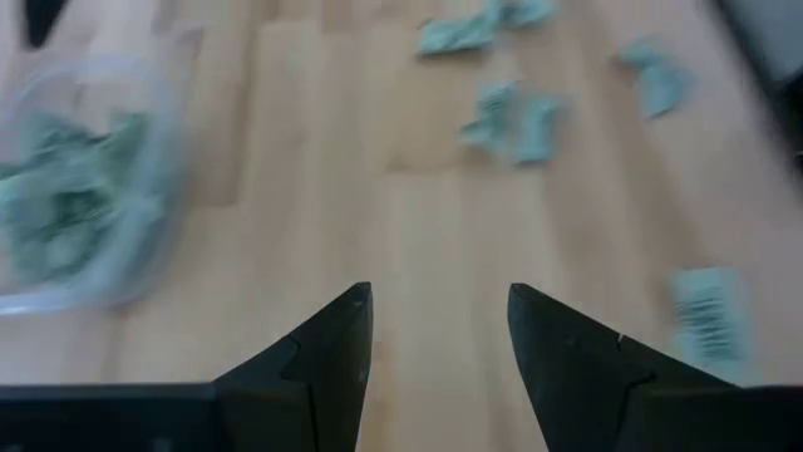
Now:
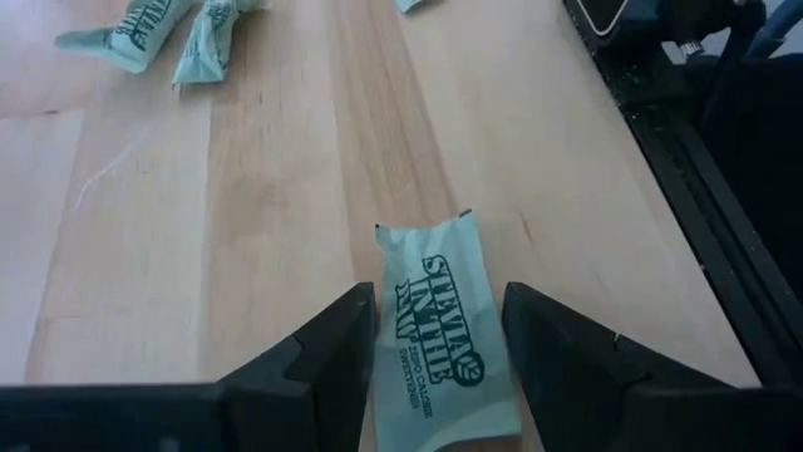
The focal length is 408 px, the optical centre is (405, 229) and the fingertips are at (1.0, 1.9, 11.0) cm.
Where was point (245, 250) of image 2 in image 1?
[575, 273]
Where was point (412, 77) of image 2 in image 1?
[661, 165]
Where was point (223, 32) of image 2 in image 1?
[545, 128]
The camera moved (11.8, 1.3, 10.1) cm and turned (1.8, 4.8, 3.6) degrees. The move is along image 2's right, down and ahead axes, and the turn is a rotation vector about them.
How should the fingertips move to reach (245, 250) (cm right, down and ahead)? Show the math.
Same point in image 1: (575, 273)
Lens distortion: small
With the camera's turn undone = (575, 273) rotated by (-1.8, -4.8, -3.6) degrees = (539, 275)
Parallax in x = 539 − 245 = 294 px
Pixels from centre = 539 − 405 = 134 px
Depth = (focal length × move right − pixels from centre × move ahead) ÷ parallax = (408 × 11.8 − 134 × 10.1) ÷ 294 = (4814.4 − 1353.4) ÷ 294 = 3461 ÷ 294 = 11.8 cm
Right of the camera = (x − centre x) × depth ÷ focal length = (245 − 405) × 11.8 ÷ 408 = -4.6 cm
Down from the camera = (y − centre y) × depth ÷ focal length = (250 − 229) × 11.8 ÷ 408 = 0.6 cm
From the fingertips = (right, down, depth) − fingertips = (-4.6, 0.6, 11.8) − (1.0, 1.9, 11.0) = (-5.6, -1.3, 0.8) cm
Would closing now pinch that exact spot? no
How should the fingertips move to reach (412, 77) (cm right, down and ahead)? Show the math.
Same point in image 1: (661, 165)
Lens distortion: small
With the camera's turn undone = (661, 165) rotated by (-1.8, -4.8, -3.6) degrees = (611, 167)
Parallax in x = 611 − 412 = 199 px
Pixels from centre = 611 − 405 = 206 px
Depth = (focal length × move right − pixels from centre × move ahead) ÷ parallax = (408 × 11.8 − 206 × 10.1) ÷ 199 = (4814.4 − 2080.6) ÷ 199 = 2733.8 ÷ 199 = 13.7 cm
Right of the camera = (x − centre x) × depth ÷ focal length = (412 − 405) × 13.7 ÷ 408 = 0.2 cm
Down from the camera = (y − centre y) × depth ÷ focal length = (77 − 229) × 13.7 ÷ 408 = -5.1 cm
From the fingertips = (right, down, depth) − fingertips = (0.2, -5.1, 13.7) − (1.0, 1.9, 11.0) = (-0.8, -7.0, 2.7) cm
Would closing now pinch that exact spot? no
